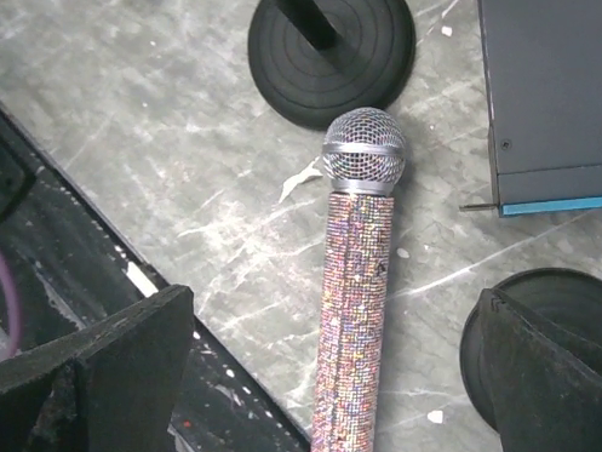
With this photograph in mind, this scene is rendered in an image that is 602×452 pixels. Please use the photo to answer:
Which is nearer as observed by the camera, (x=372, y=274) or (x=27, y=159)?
(x=372, y=274)

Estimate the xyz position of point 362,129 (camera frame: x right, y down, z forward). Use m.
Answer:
(0.035, -0.055, 0.295)

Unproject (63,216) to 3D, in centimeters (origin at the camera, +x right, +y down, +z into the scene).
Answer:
(-17.8, -0.7, 41.6)

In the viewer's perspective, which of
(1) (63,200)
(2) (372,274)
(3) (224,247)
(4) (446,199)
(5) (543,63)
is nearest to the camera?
(5) (543,63)

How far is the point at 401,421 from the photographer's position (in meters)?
0.335

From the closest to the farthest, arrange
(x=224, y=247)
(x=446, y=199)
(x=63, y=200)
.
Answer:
(x=446, y=199) → (x=224, y=247) → (x=63, y=200)

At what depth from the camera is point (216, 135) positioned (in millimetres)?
376

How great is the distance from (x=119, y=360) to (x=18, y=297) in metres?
0.364

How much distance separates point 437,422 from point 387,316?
7.4 centimetres

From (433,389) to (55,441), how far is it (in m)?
0.281

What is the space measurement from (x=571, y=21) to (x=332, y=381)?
0.232 m

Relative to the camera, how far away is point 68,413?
8.9cm

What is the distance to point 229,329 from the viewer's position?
374 millimetres

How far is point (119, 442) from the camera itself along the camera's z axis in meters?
0.106

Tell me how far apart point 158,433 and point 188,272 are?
262mm

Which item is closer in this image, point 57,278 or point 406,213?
point 406,213

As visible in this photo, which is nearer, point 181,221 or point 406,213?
point 406,213

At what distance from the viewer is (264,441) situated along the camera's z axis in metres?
0.365

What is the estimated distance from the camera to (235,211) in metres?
0.372

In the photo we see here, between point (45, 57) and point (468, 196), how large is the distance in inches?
13.18

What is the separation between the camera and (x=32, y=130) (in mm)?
427

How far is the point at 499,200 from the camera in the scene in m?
0.256

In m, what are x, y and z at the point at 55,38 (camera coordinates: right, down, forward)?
(-0.186, -0.143, 0.419)
